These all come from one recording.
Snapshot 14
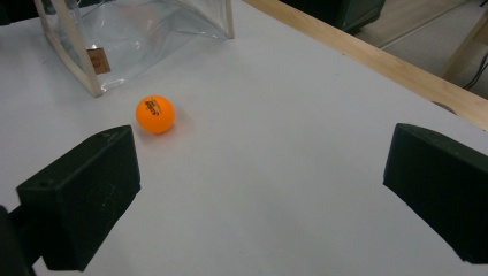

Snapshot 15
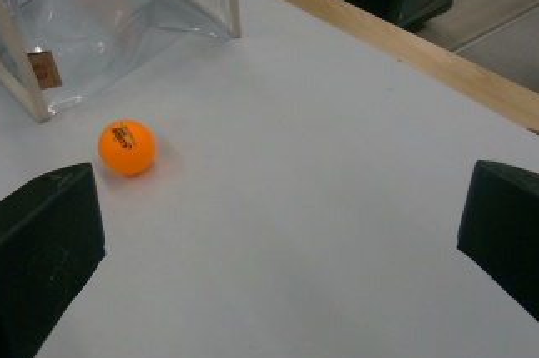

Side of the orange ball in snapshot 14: left.
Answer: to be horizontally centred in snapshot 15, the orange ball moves right.
